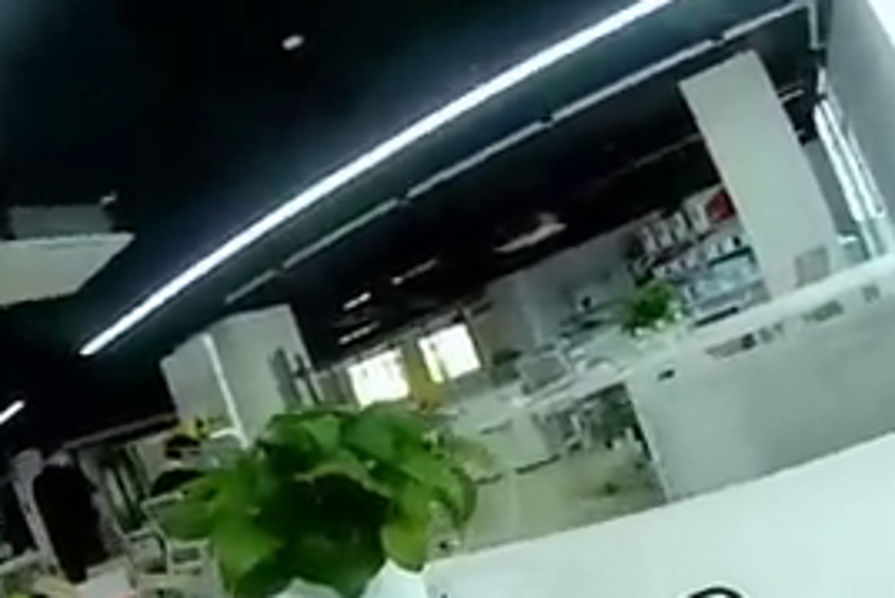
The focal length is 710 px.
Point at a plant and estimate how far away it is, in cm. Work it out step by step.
Location: (345, 492)
Edge pixels: (271, 426), (379, 565)
Apparent size = √((379 - 271)² + (565 - 426)²) = 176 px
Physical size ≈ 19.2 cm
Depth = focal length × physical size / apparent size = 710 × 19.2 / 176 = 77.5 cm
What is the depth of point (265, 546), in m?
0.675
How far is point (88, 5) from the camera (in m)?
2.175
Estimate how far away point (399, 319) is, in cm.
509.2
